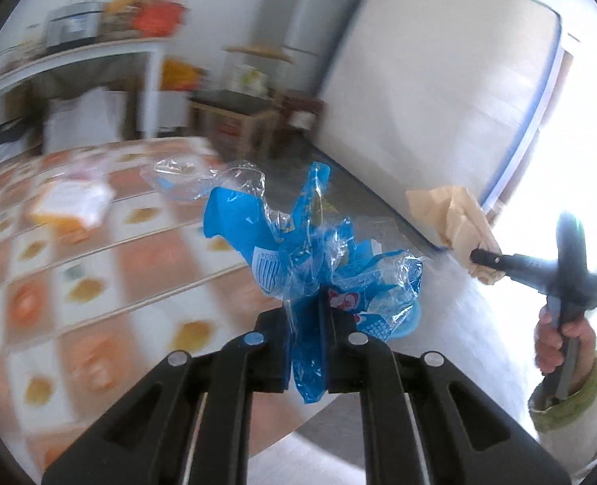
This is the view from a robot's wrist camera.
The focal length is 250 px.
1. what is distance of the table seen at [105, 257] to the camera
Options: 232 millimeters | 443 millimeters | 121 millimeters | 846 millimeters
232 millimeters
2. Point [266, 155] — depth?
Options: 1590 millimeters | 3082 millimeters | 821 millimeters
1590 millimeters
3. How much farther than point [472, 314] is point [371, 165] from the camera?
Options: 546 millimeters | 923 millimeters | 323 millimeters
546 millimeters
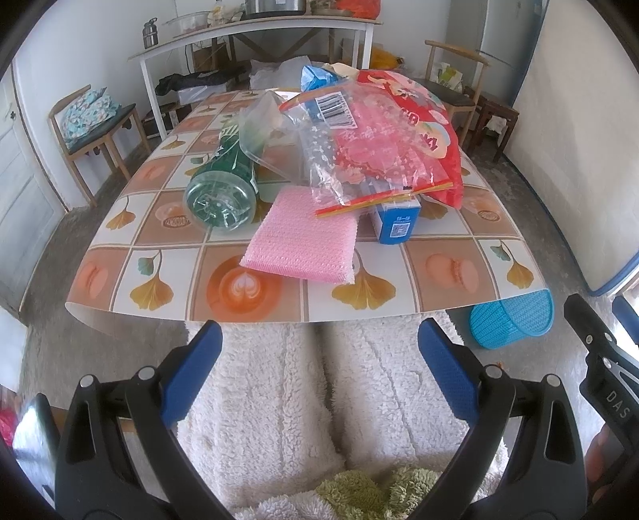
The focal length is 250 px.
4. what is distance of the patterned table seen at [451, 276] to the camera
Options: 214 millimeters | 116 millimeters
214 millimeters
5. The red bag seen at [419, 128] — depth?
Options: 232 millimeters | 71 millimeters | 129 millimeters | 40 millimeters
232 millimeters
